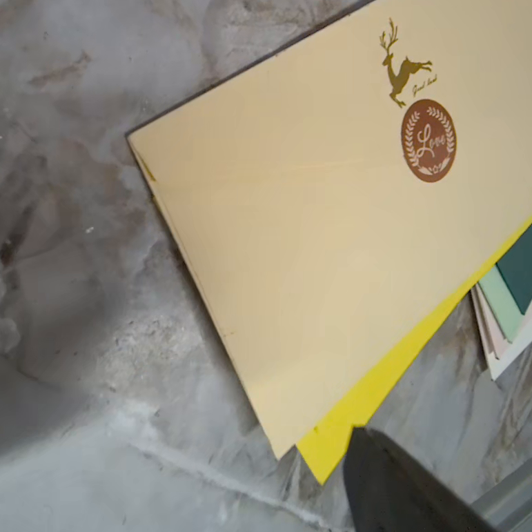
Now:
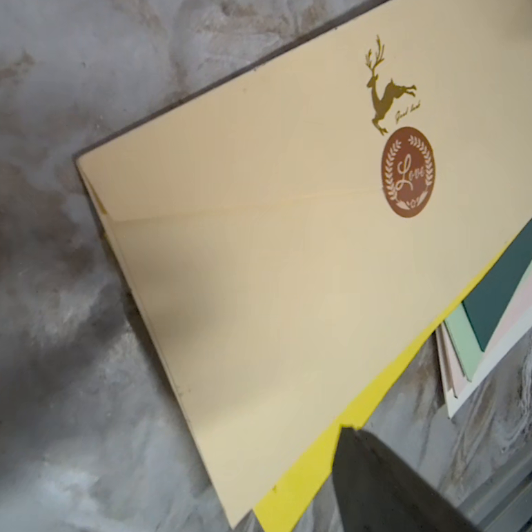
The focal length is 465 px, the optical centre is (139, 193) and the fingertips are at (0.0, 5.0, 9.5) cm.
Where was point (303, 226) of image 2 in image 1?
[329, 192]
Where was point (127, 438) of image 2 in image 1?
[180, 375]
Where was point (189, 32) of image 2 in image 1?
[216, 27]
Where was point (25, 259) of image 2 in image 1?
[90, 218]
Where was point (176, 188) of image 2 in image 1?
[213, 159]
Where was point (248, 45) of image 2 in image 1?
[269, 35]
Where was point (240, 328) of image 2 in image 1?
[276, 282]
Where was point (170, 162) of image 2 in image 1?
[206, 137]
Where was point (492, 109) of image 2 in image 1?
[513, 79]
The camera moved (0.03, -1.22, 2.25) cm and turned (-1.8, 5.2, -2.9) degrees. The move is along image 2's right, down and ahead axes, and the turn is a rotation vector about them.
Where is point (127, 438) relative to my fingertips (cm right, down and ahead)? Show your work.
Same point in image 1: (180, 375)
Lens distortion: small
Corrected for the turn = (180, 375) rotated by (1.8, -5.2, 2.9) degrees = (129, 359)
Shift in y = 359 - 438 = -79 px
Pixels from centre = 359 - 193 = 166 px
Depth = (focal length * move down - pixels from centre * move ahead) / shift = (465 * (-1.22) - 166 * 2.25) / (-79) = (-567.3 - 373.5) / (-79) = -940.8 / (-79) = 11.9 cm
Right of the camera ~ -0.3 cm
Down from the camera ~ 5.9 cm
Offset = (right, down, depth) - fingertips = (-0.3, 5.9, 11.9) - (0.0, 5.0, 9.5) = (-0.3, 0.9, 2.4) cm
Between the fingers? no
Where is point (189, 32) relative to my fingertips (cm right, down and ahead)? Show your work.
Same point in image 1: (216, 27)
Lens distortion: small, but non-square pixels can throw off triangulation
Depth ~ 12.4 cm
Right of the camera ~ 1.3 cm
Down from the camera ~ -4.0 cm
Offset = (right, down, depth) - fingertips = (1.3, -4.0, 12.4) - (0.0, 5.0, 9.5) = (1.3, -9.0, 2.9) cm
Between the fingers? no
